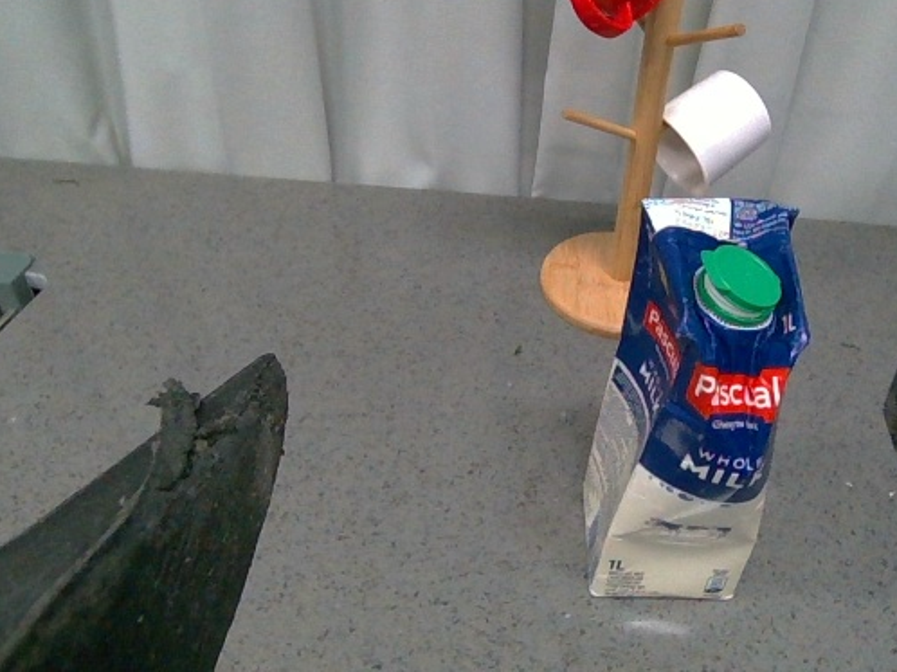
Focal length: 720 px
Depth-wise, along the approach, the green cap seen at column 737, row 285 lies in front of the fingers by 0.150 meters.
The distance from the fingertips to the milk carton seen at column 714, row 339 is 0.181 meters.
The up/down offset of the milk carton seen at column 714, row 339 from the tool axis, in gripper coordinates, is 0.097 meters down.
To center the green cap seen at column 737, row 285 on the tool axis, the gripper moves 0.074 meters to the right and 0.080 meters down.
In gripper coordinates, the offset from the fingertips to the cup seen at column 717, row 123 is 0.133 meters to the right, 0.108 meters down and 0.404 meters forward.
